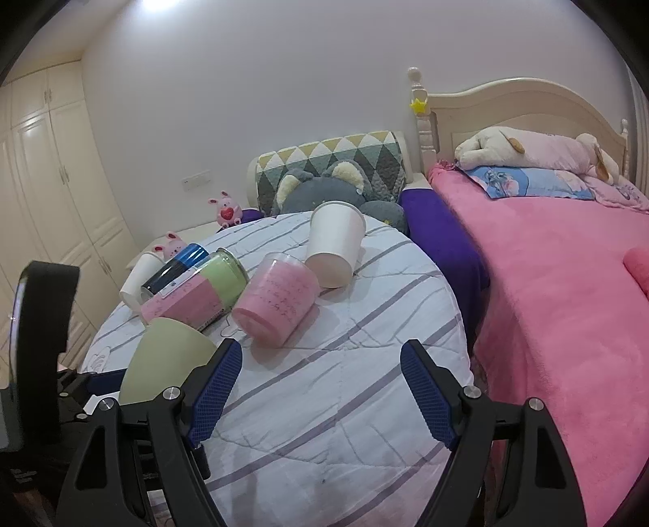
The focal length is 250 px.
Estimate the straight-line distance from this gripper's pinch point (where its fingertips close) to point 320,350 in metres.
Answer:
0.081

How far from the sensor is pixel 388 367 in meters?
0.176

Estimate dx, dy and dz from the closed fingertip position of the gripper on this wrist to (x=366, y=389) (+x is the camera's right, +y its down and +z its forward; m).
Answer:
(0.032, 0.043, 0.036)

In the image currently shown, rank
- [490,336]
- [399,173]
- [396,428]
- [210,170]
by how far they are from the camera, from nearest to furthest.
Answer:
[396,428] → [490,336] → [399,173] → [210,170]

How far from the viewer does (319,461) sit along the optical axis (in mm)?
128

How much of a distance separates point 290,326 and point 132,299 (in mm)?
285

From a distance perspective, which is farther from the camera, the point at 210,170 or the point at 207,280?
the point at 210,170

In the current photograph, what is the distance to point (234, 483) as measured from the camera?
0.119 metres

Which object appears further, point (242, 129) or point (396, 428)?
point (242, 129)

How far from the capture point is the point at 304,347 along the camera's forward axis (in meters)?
0.213

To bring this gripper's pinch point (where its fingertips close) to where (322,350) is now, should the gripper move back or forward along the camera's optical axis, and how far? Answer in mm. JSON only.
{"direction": "forward", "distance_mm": 78}

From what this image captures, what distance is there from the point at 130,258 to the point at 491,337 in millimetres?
2311

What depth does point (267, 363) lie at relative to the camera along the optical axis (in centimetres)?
20.8

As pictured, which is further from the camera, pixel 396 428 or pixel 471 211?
pixel 471 211

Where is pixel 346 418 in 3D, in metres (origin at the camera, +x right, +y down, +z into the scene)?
(0.018, 0.094, 0.150)

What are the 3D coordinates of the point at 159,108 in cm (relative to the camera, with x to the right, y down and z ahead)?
(-95.9, -101.5, 100.8)

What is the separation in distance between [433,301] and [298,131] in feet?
3.698

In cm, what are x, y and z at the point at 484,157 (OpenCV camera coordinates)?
(63.8, -47.2, 73.6)

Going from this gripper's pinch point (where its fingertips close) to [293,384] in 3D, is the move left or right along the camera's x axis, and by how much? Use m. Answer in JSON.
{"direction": "left", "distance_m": 0.022}

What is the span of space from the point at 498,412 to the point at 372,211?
2.715 ft

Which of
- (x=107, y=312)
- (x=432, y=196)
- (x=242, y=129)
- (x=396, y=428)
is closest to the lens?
(x=396, y=428)

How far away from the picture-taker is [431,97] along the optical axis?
2.617 ft

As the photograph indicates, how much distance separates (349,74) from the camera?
0.840m

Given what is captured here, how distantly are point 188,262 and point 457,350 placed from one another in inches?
13.19

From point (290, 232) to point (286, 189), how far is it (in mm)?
614

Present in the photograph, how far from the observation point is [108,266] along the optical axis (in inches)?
56.51

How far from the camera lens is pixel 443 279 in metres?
0.258
